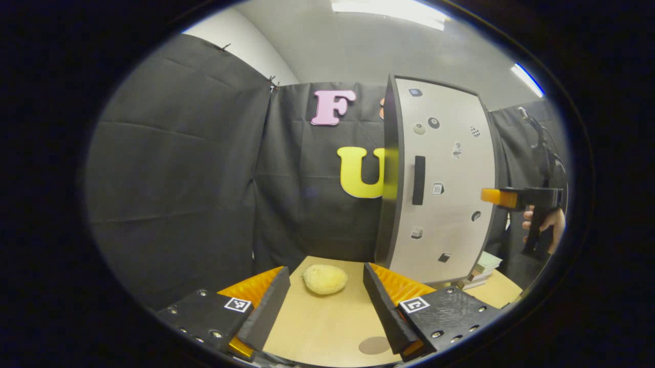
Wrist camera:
Q: Please compare the point at x=411, y=251 and the point at x=340, y=200 and say which is nearer to the camera.
A: the point at x=411, y=251
Q: is the point at x=192, y=204 behind the point at x=246, y=232 depth-wise
A: no
Q: Kindly provide the distance between the point at x=187, y=186 and the point at x=246, y=232. Measure in centimetres.
A: 43.6 cm
Q: Can you tell how far the point at x=434, y=210 is from the camera, in centimetres?
A: 37.7 cm
Q: Estimate how far from the lens the point at x=187, y=186 is. Measure in centimetres.
A: 46.2 cm
Q: Estimate the camera's range to the point at x=387, y=190. Measure in centimetres.
A: 58.0 cm
